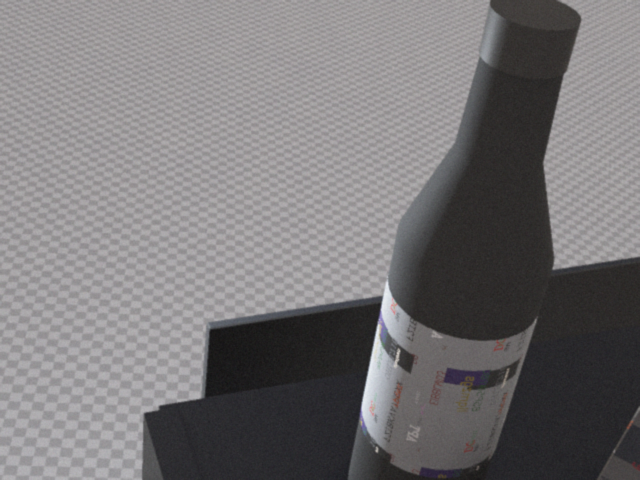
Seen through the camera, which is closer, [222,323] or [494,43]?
[494,43]

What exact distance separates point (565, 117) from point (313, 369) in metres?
3.039

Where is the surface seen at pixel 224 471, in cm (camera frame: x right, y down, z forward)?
(-4.3, 10.5, 45.0)

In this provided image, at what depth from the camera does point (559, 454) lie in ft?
1.585

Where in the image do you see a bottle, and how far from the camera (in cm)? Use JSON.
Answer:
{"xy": [470, 264], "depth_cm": 35.0}

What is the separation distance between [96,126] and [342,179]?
814 millimetres

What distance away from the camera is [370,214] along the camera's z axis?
9.762 feet

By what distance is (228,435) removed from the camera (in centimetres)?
46.8

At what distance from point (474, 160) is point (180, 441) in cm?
20.6

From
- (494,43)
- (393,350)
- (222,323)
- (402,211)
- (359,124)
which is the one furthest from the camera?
(359,124)

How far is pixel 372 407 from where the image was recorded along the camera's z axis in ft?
1.351

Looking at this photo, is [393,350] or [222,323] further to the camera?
[222,323]

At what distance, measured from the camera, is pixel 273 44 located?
387.0cm

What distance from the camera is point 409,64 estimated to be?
387.0 cm

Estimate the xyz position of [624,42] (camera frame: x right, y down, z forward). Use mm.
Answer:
(1320, -856, 4315)

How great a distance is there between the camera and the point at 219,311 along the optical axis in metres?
2.528

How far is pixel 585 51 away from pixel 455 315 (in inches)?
159.55

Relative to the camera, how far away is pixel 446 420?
389mm
